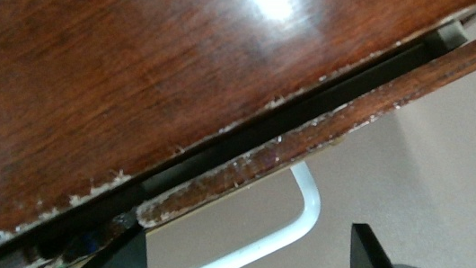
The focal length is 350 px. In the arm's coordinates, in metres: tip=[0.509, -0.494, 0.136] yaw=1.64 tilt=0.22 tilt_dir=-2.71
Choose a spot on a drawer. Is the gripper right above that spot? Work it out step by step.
Drawer: pixel (339, 134)
Where the gripper would land: (272, 199)
Offset right in the image ≈ 0.038 m
Offset up in the image ≈ 0.047 m
Image right, in the arm's axes = (cos(yaw), sin(yaw)) = (cos(1.64), sin(1.64)) = (-0.069, 0.998)
Image up, in the arm's axes = (-sin(yaw), cos(yaw)) = (-0.998, -0.069)
Move = offset right · image right + offset up · image up = 0.038 · (-0.069, 0.998) + 0.047 · (-0.998, -0.069) = (-0.050, 0.035) m
Target = tip + move = (0.509, -0.494) + (-0.050, 0.035) = (0.459, -0.459) m
Length of the move = √((-0.050)² + 0.035²) = 0.061 m
Lined up (within 0.02 m)? 0.061 ≥ 0.02, so no
